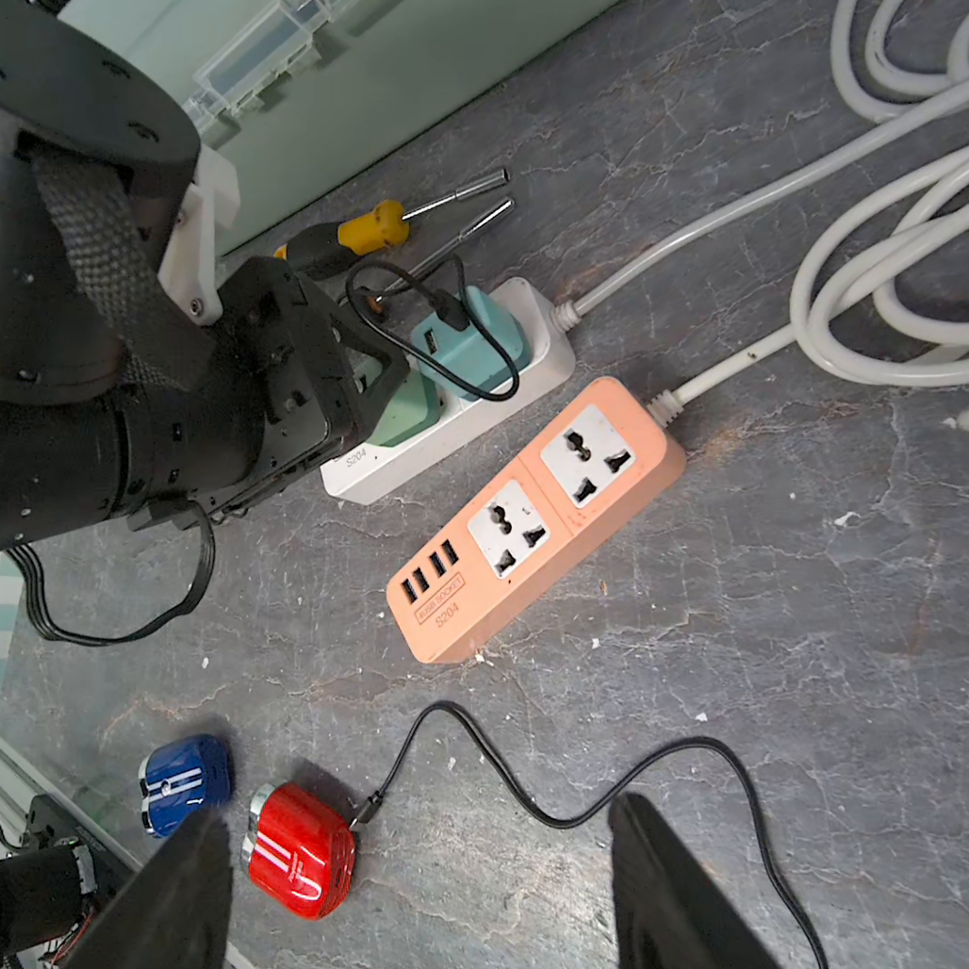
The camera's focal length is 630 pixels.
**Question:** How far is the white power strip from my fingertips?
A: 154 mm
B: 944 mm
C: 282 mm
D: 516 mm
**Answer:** C

